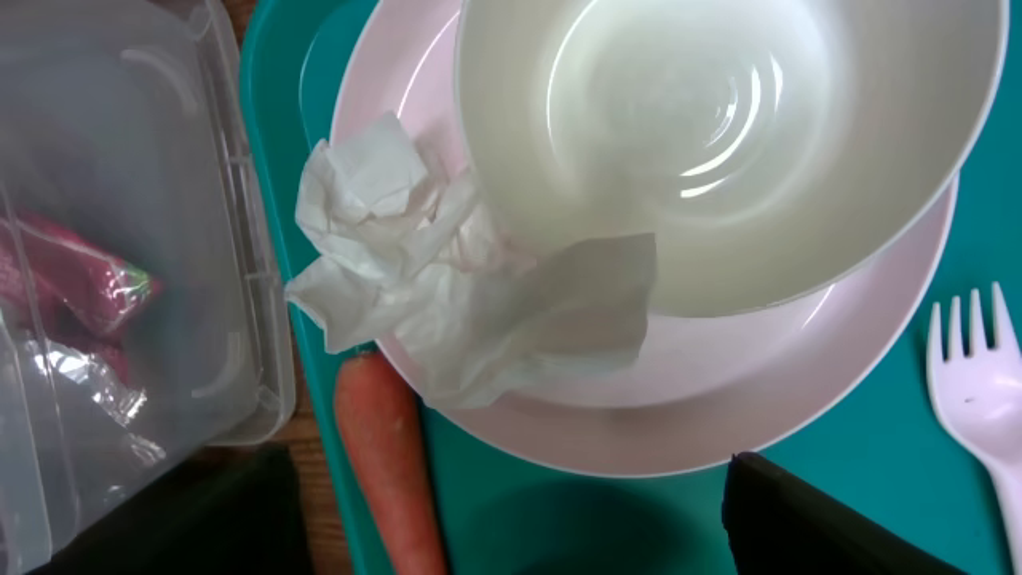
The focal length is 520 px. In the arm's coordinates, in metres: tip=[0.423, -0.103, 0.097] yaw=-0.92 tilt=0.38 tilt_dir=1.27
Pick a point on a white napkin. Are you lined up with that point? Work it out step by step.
White napkin: pixel (508, 321)
Going straight down, the gripper lands at: (544, 398)
Error right in the image ~ -0.010 m
Error up in the image ~ 0.020 m
Image right, in the arm's axes = (cos(yaw), sin(yaw)) = (cos(-0.92), sin(-0.92)) = (0.606, -0.796)
Image up, in the arm's axes = (-sin(yaw), cos(yaw)) = (0.796, 0.606)
Move = error right * image right + error up * image up = -0.010 * (0.606, -0.796) + 0.020 * (0.796, 0.606) = (0.010, 0.020) m
Goal = tip + move = (0.423, -0.103) + (0.010, 0.020) = (0.433, -0.083) m
Distance to move = sqrt(0.010**2 + 0.020**2) = 0.022 m
Lined up (within 0.02 m)? 0.022 >= 0.02, so no
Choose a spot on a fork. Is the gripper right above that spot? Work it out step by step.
Fork: pixel (974, 377)
Going straight down, the gripper lands at: (544, 398)
Error right in the image ~ 0.123 m
Error up in the image ~ 0.000 m
Image right, in the arm's axes = (cos(yaw), sin(yaw)) = (cos(-0.92), sin(-0.92)) = (0.606, -0.796)
Image up, in the arm's axes = (-sin(yaw), cos(yaw)) = (0.796, 0.606)
Move = error right * image right + error up * image up = 0.123 * (0.606, -0.796) + 0.000 * (0.796, 0.606) = (0.075, -0.098) m
Goal = tip + move = (0.423, -0.103) + (0.075, -0.098) = (0.498, -0.201) m
Distance to move = sqrt(0.075**2 + (-0.098)**2) = 0.123 m
Lined up (within 0.02 m)? 0.123 >= 0.02, so no
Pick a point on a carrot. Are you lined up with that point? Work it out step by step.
Carrot: pixel (374, 400)
Going straight down, the gripper lands at: (544, 398)
Error right in the image ~ -0.069 m
Error up in the image ~ -0.020 m
Image right, in the arm's axes = (cos(yaw), sin(yaw)) = (cos(-0.92), sin(-0.92)) = (0.606, -0.796)
Image up, in the arm's axes = (-sin(yaw), cos(yaw)) = (0.796, 0.606)
Move = error right * image right + error up * image up = -0.069 * (0.606, -0.796) + (-0.020) * (0.796, 0.606) = (-0.058, 0.043) m
Goal = tip + move = (0.423, -0.103) + (-0.058, 0.043) = (0.365, -0.060) m
Distance to move = sqrt((-0.058)**2 + 0.043**2) = 0.072 m
Lined up (within 0.02 m)? 0.072 >= 0.02, so no
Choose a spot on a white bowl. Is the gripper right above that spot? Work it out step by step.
White bowl: pixel (754, 128)
Going straight down, the gripper lands at: (544, 398)
Error right in the image ~ 0.055 m
Error up in the image ~ 0.074 m
Image right, in the arm's axes = (cos(yaw), sin(yaw)) = (cos(-0.92), sin(-0.92)) = (0.606, -0.796)
Image up, in the arm's axes = (-sin(yaw), cos(yaw)) = (0.796, 0.606)
Move = error right * image right + error up * image up = 0.055 * (0.606, -0.796) + 0.074 * (0.796, 0.606) = (0.092, 0.001) m
Goal = tip + move = (0.423, -0.103) + (0.092, 0.001) = (0.515, -0.102) m
Distance to move = sqrt(0.092**2 + 0.001**2) = 0.092 m
Lined up (within 0.02 m)? 0.092 >= 0.02, so no
